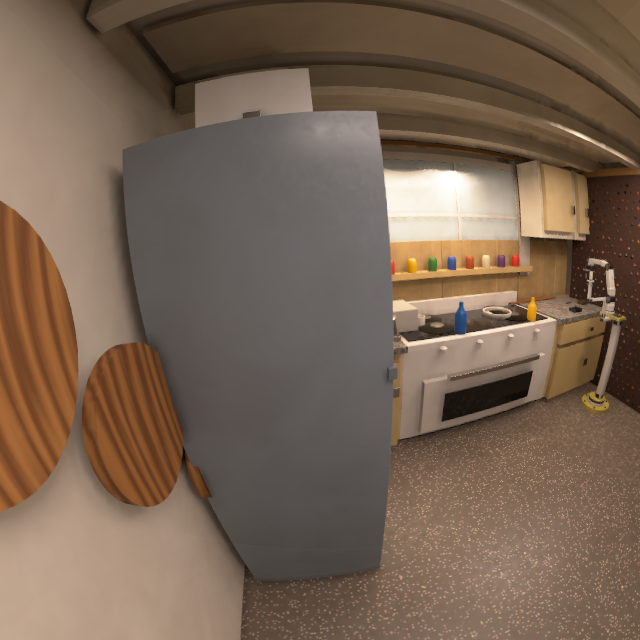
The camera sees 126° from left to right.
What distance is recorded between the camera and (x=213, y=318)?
0.756 m

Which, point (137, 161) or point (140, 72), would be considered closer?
point (137, 161)

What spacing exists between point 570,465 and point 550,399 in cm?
106.2

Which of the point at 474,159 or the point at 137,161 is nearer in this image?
the point at 137,161

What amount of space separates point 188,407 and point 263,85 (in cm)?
109.3

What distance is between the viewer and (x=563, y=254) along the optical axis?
9.153 feet

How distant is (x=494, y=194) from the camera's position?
8.366ft

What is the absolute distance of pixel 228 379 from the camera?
2.656 ft

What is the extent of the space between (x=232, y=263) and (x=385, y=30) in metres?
1.173

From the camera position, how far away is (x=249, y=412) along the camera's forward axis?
84.6 centimetres

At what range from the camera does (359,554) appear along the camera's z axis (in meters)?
1.153

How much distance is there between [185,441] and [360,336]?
0.680 metres

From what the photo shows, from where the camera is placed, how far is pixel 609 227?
77.12 inches

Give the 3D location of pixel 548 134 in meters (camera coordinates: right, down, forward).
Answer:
(2.006, -1.629, 1.623)

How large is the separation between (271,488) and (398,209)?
2.467 m

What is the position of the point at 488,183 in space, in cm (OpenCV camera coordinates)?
(179.7, -145.6, 251.2)

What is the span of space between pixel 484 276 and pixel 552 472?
206.1 centimetres

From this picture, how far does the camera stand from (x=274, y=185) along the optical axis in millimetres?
677

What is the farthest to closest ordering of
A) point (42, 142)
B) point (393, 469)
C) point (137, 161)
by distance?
point (393, 469) > point (137, 161) > point (42, 142)

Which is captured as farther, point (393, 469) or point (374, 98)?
point (393, 469)

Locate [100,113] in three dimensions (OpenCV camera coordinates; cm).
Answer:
(-65.3, -61.4, 53.3)

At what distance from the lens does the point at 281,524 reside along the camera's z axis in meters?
1.019

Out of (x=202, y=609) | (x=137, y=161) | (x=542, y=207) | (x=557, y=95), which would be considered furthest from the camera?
(x=542, y=207)
